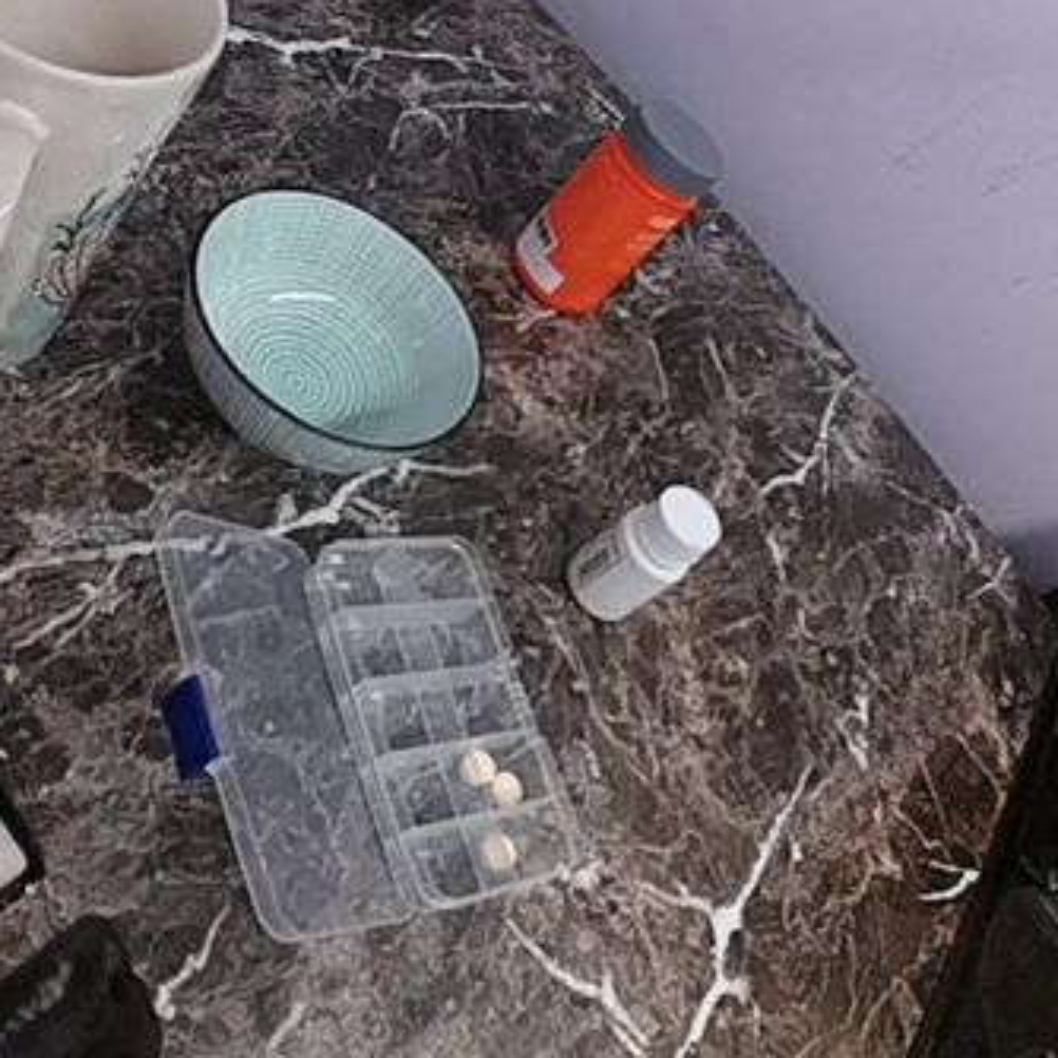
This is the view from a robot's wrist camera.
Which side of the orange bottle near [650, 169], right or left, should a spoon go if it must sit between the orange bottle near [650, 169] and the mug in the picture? left
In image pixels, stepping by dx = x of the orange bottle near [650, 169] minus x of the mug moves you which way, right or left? right
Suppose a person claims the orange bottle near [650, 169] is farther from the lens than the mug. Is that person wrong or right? right
